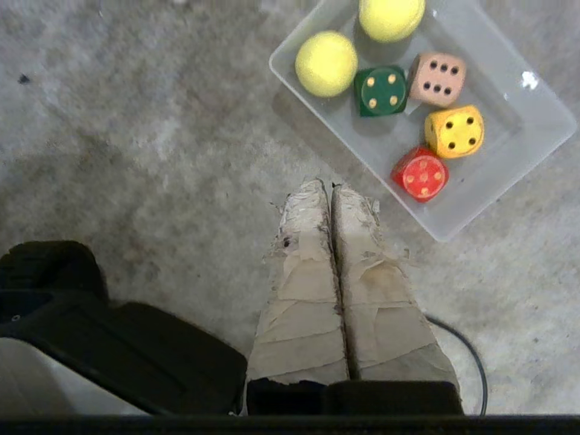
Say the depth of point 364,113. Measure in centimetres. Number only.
40.8
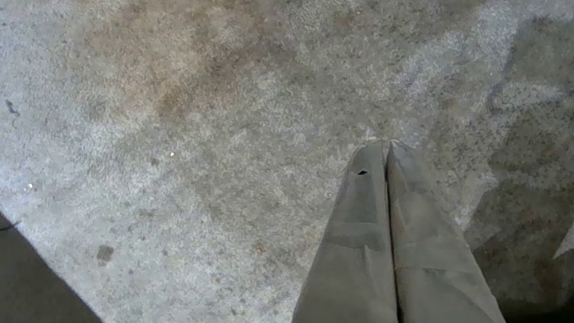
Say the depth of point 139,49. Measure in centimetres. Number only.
47.9
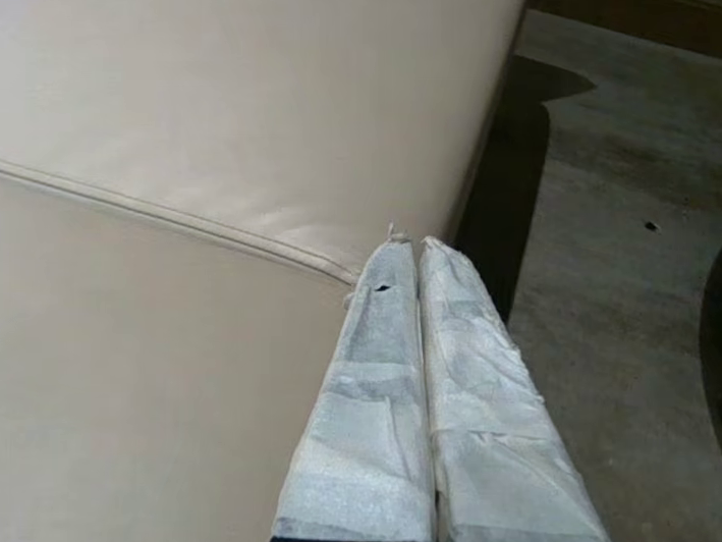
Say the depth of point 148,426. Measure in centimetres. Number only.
31.2
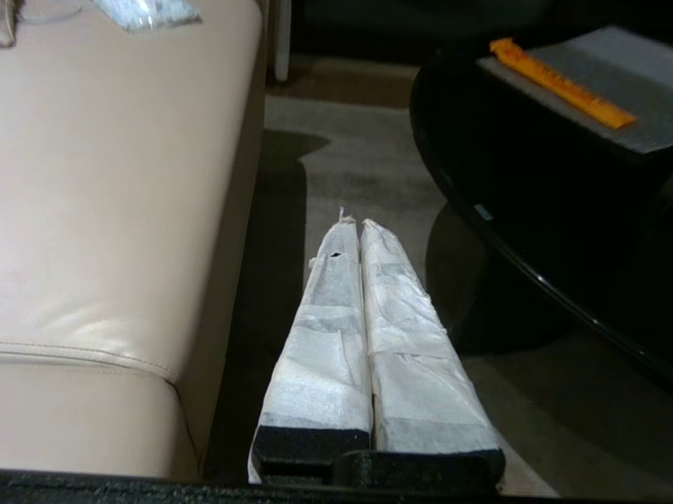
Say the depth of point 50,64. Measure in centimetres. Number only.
58.3
